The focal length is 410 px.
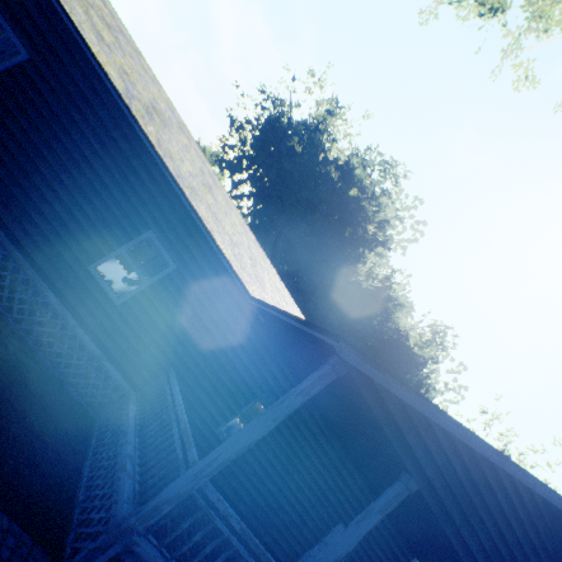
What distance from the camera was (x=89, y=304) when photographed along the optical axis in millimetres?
9273

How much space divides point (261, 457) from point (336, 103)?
46.0 meters

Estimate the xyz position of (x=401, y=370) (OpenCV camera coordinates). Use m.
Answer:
(12.98, 9.69, 42.78)

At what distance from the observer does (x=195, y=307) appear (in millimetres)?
10014

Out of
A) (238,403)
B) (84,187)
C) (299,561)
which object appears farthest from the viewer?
(299,561)

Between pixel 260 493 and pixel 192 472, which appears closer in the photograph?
pixel 192 472

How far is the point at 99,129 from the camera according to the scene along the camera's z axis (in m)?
9.09

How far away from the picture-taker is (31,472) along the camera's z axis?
5.99 metres

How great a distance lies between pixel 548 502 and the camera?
7473mm

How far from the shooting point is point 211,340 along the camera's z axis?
10200mm

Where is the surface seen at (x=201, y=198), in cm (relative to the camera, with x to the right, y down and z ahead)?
(-184, -190, 975)

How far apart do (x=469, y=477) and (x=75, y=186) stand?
9.64 meters

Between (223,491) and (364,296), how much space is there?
34.2 meters

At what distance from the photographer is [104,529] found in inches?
210

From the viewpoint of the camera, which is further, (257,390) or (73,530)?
(257,390)

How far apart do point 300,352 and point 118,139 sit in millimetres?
6098

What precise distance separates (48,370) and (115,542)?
5242 millimetres

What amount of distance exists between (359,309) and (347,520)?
107ft

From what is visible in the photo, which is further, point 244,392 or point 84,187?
point 244,392

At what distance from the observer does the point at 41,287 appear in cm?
885

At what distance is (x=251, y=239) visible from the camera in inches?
563

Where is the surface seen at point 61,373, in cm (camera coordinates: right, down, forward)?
(-491, 209, 928)

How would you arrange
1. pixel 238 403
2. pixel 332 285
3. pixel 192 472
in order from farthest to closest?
pixel 332 285 → pixel 238 403 → pixel 192 472
